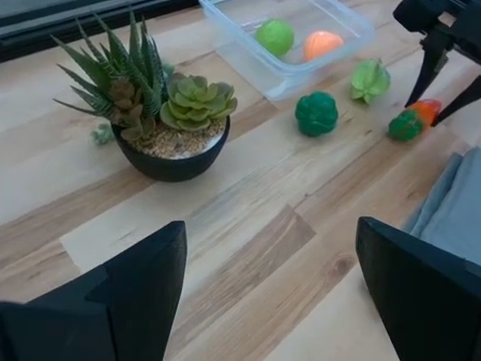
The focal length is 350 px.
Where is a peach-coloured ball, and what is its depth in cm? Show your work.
Position in the image: (324, 41)
Edges: (304, 49), (336, 35)
Apparent span = sqrt((336 - 304)**2 + (49 - 35)**2) = 35 px
Actual span ~ 4.3 cm
Depth = focal length * actual span / apparent span = 350 * 4.3 / 35 = 43.0 cm
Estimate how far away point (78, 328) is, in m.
0.05
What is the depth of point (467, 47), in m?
0.37
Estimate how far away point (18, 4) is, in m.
1.81
